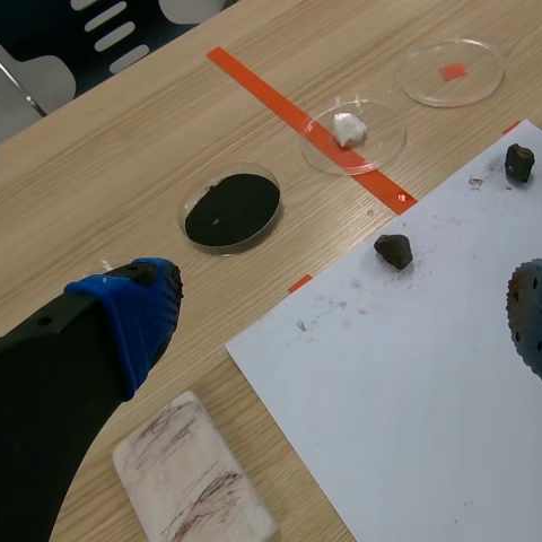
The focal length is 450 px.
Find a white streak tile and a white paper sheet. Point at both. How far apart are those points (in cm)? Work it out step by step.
White streak tile: at (193, 481), depth ≈ 25.4 cm
White paper sheet: at (448, 373), depth ≈ 27.1 cm
Gap across the image ≈ 16.3 cm
Depth gap = 27.1 - 25.4 = 1.7 cm
Straight-line distance = √(gap across the image² + depth gap²) = √(16.3² + 1.7²) = 16.4 cm
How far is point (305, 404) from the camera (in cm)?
27.9
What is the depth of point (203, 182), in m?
0.40
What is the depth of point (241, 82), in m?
0.47
